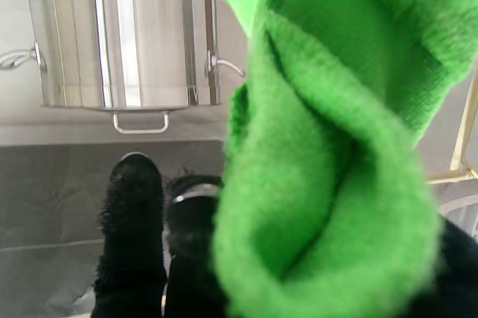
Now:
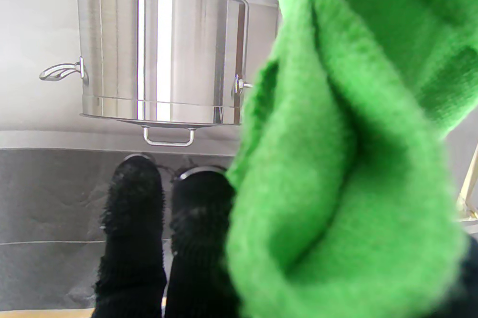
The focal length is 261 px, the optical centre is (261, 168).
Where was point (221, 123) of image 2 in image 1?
[197, 104]
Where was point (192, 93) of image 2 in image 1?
[162, 74]
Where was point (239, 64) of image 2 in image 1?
[210, 40]
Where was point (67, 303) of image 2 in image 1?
[48, 313]
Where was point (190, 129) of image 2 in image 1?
[164, 113]
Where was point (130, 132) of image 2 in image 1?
[98, 121]
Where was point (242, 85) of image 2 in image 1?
[215, 62]
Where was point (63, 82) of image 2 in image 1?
[18, 71]
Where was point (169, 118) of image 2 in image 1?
[140, 103]
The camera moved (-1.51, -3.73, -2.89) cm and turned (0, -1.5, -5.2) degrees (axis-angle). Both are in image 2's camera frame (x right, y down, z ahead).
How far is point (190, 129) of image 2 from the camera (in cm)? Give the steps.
In image 1: (164, 113)
Lens distortion: small
With the camera's turn undone = (164, 113) rotated by (0, 1.5, 5.2) degrees = (177, 105)
Parallax in y = 105 - 129 = -24 px
Pixels from centre = 105 - 168 = -63 px
Depth = (focal length · move down - pixels from centre · move ahead) / parallax = (261 · (-3.73) - (-63) · (-2.89)) / (-24) = (-973.53 - 182.07) / (-24) = -1155.6 / (-24) = 48.1 cm
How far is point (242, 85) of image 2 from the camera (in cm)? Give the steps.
In image 1: (215, 62)
Lens distortion: small
With the camera's turn undone = (215, 62) rotated by (0, 1.5, 5.2) degrees = (232, 59)
Parallax in y = 59 - 85 = -26 px
Pixels from centre = 59 - 168 = -109 px
Depth = (focal length · move down - pixels from centre · move ahead) / parallax = (261 · (-3.73) - (-109) · (-2.89)) / (-26) = (-973.53 - 315.01) / (-26) = -1288.54 / (-26) = 49.6 cm
